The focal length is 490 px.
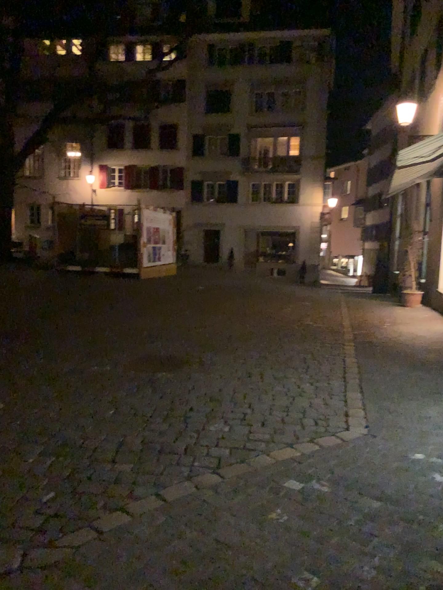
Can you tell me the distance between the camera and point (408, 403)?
13.6ft

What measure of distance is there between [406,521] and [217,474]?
42.3 inches

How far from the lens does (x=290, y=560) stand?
2.20 metres

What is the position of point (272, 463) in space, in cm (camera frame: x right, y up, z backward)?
(33, -111, -312)

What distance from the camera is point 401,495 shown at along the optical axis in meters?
2.72

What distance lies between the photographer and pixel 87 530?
2.42 m

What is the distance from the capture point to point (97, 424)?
3.71 m

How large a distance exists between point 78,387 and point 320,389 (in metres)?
2.23

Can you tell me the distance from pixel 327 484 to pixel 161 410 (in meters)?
1.61

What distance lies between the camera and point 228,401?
4.26 m

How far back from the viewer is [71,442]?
3387 mm

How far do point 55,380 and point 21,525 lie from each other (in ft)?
7.57

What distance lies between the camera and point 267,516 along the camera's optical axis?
8.31 feet

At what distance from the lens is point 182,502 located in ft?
8.73

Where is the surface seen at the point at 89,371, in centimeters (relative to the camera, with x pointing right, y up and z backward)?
(-133, -84, -498)

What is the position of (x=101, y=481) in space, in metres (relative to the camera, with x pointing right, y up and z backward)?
(-0.70, -1.14, -2.88)
